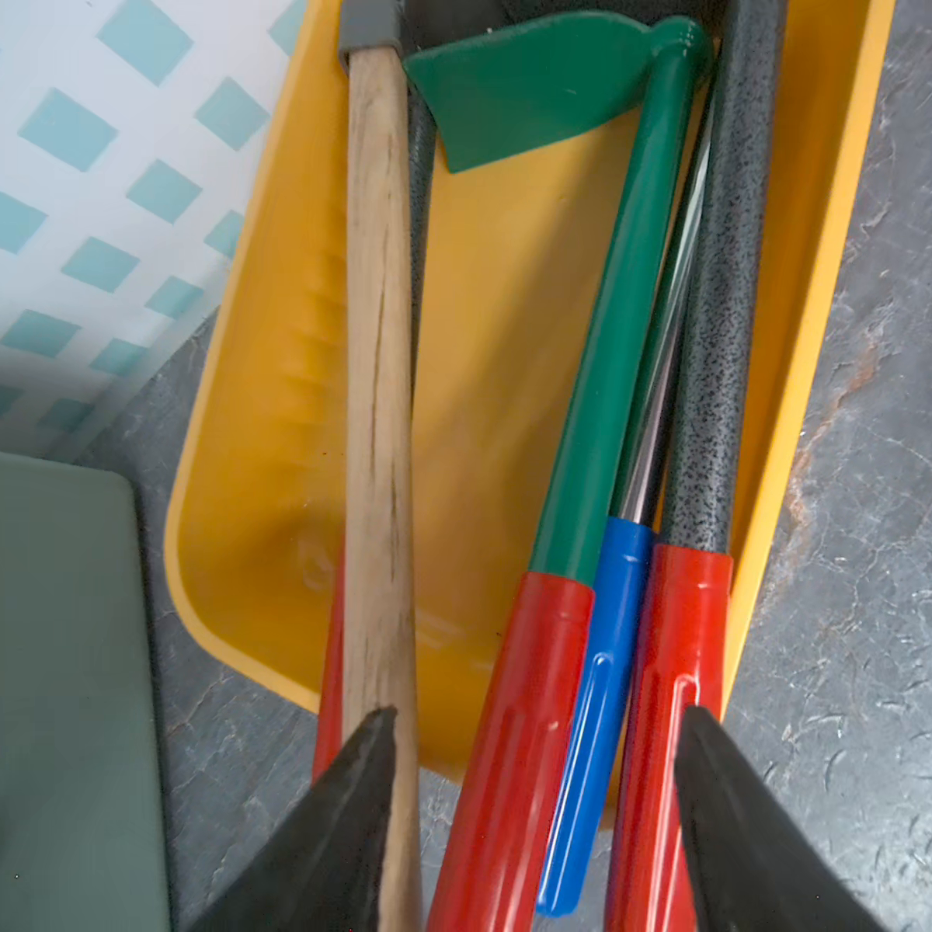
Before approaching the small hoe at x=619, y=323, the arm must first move 3.1 cm right and 4.4 cm up.
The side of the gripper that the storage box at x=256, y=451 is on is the left.
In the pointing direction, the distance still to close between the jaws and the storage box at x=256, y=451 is 16.7 cm.
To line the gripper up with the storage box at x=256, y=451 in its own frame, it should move 13.4 cm left and 2.6 cm down.
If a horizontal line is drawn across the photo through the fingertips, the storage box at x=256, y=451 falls above it.
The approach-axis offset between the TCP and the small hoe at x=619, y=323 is 12.1 cm.
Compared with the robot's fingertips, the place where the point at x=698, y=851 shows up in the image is lower.
